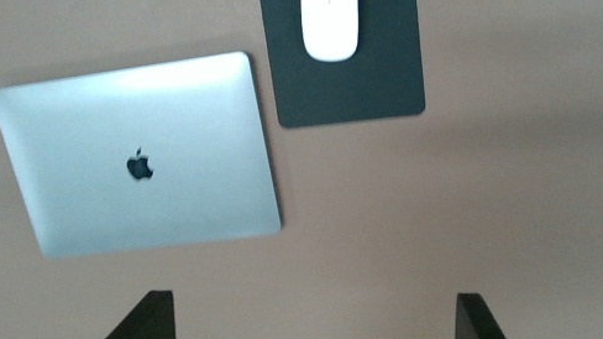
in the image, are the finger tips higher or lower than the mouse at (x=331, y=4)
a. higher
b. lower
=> b
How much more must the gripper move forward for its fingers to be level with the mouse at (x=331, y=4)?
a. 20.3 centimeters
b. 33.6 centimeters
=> b
